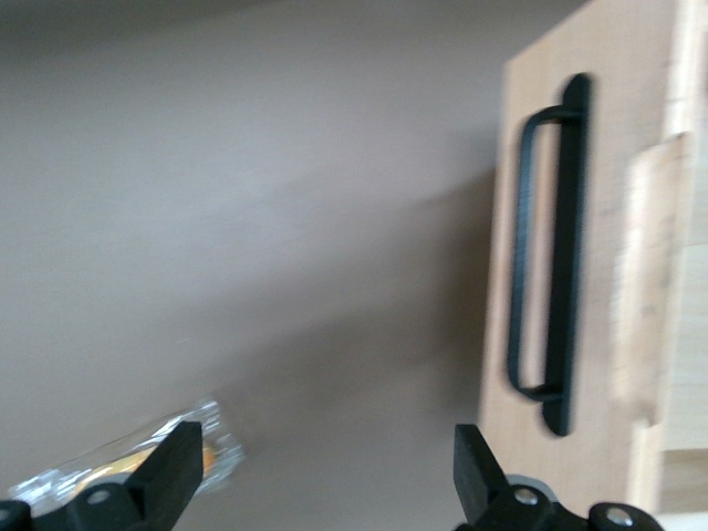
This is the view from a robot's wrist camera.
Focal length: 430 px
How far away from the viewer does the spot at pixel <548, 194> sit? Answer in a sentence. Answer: From the viewpoint of this photo, the spot at pixel <548, 194> is 243 millimeters away.
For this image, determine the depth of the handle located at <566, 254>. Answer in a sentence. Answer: The handle located at <566, 254> has a depth from the camera of 219 millimeters.
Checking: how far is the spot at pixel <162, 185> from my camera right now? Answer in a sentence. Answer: Judging by eye, the spot at pixel <162, 185> is 429 millimeters from the camera.
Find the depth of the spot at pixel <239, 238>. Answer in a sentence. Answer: The depth of the spot at pixel <239, 238> is 449 millimeters.
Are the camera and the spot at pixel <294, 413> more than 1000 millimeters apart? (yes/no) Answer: no
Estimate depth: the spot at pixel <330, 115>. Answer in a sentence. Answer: The spot at pixel <330, 115> is at a depth of 457 millimeters.
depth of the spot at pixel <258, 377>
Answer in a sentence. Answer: The spot at pixel <258, 377> is at a depth of 463 millimeters.
